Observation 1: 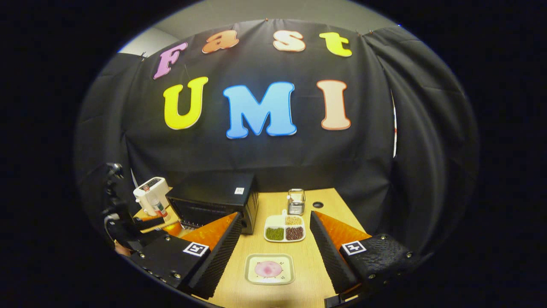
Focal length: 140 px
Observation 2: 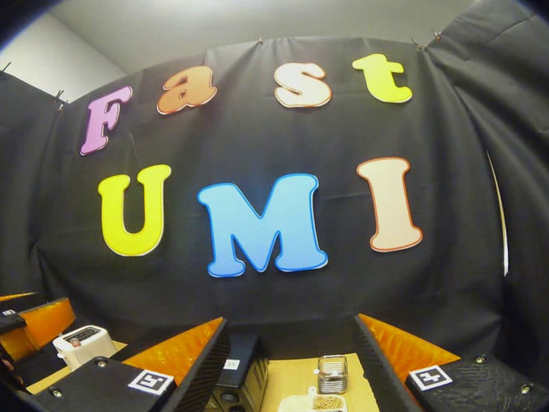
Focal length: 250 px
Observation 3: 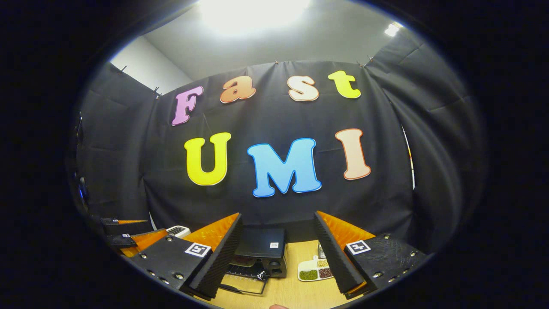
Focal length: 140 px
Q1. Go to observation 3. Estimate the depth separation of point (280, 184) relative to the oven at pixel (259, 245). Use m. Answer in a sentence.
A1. Along the optical axis, point (280, 184) is offset behind the oven at pixel (259, 245) by 0.257 m.

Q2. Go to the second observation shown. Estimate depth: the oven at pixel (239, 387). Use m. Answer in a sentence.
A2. The distance between the lens and the oven at pixel (239, 387) is 0.307 m.

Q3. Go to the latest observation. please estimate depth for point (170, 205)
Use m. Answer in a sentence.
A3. The estimated depth of point (170, 205) from the camera is 0.668 m.

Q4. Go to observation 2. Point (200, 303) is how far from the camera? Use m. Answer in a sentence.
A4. The camera is separated from point (200, 303) by 0.639 m.

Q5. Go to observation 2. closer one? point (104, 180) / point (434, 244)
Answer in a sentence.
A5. Point (104, 180) and point (434, 244) differ in depth, and the closer of them is point (434, 244).

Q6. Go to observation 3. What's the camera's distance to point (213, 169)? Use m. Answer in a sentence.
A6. From the lens, point (213, 169) is about 0.685 m away.

